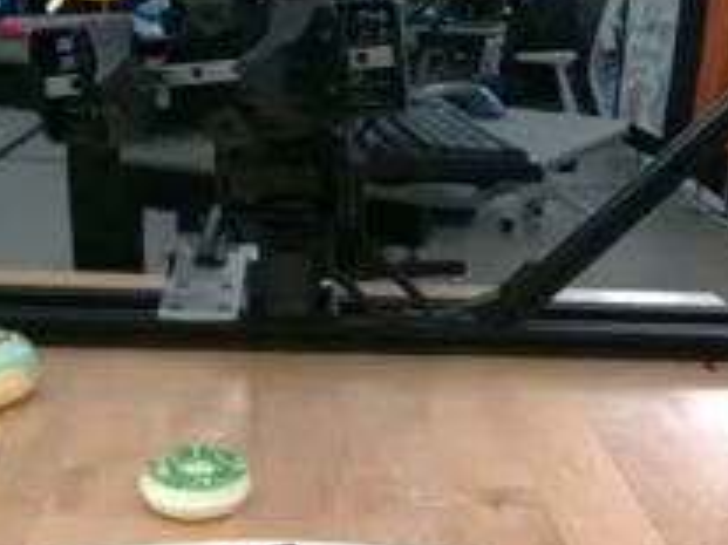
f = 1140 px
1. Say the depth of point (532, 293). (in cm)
80.0 centimeters
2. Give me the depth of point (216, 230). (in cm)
78.7 centimeters
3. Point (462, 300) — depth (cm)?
82.5 centimeters
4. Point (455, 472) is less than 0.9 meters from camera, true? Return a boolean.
true
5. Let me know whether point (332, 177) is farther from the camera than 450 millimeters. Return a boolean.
true
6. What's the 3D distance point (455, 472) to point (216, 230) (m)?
0.278 meters
